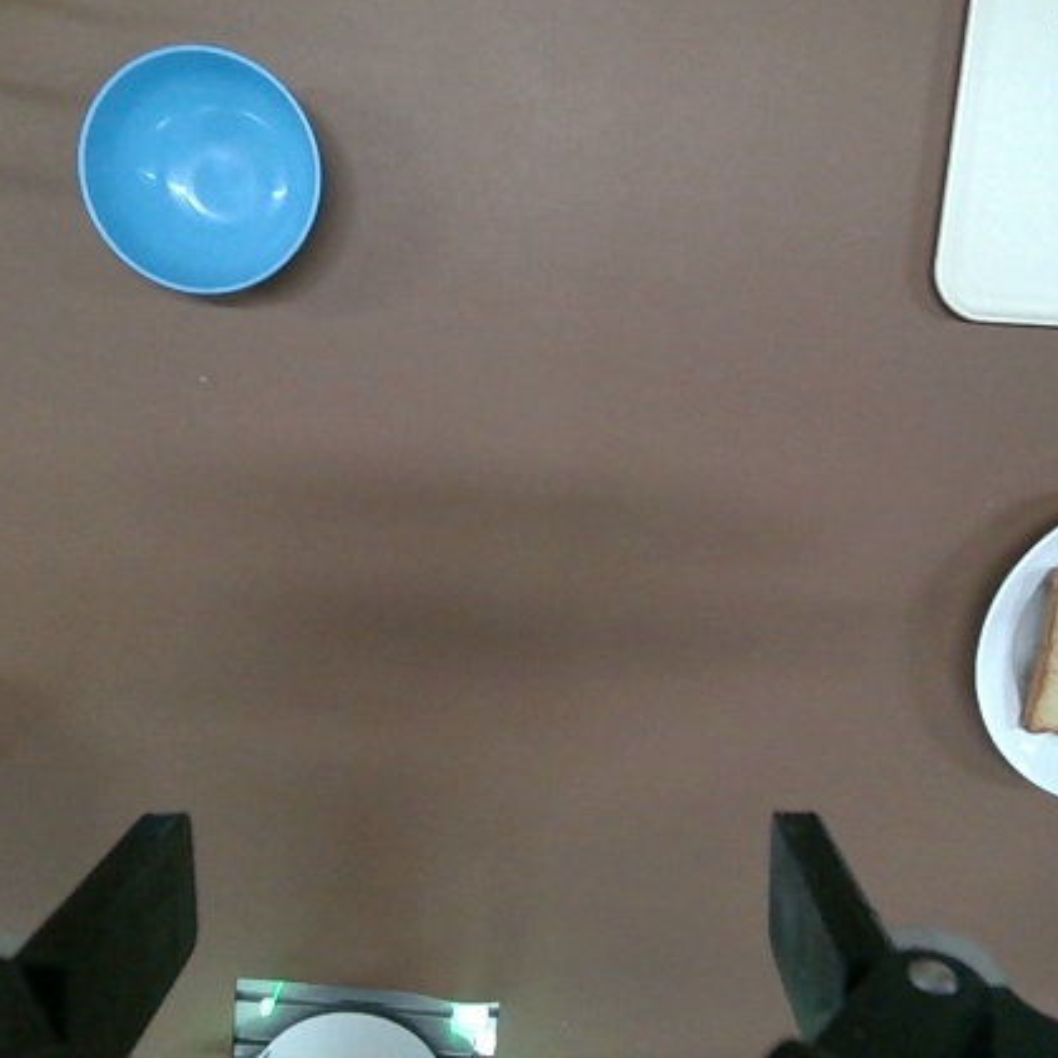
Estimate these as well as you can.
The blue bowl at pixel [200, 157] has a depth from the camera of 57.8 cm.
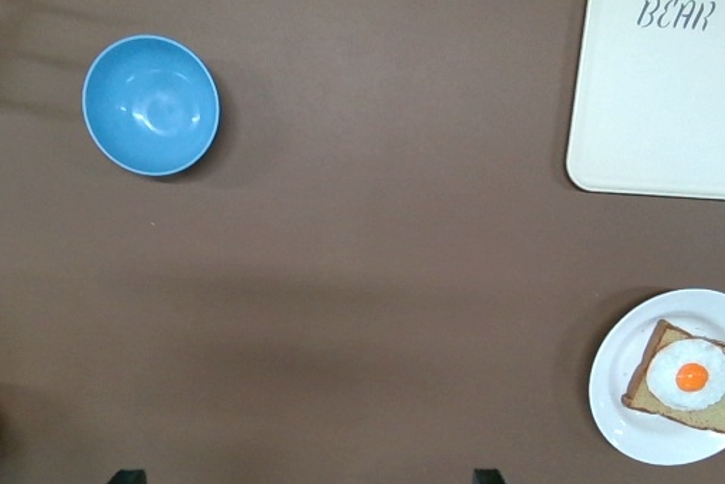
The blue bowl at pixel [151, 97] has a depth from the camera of 57.5 cm.
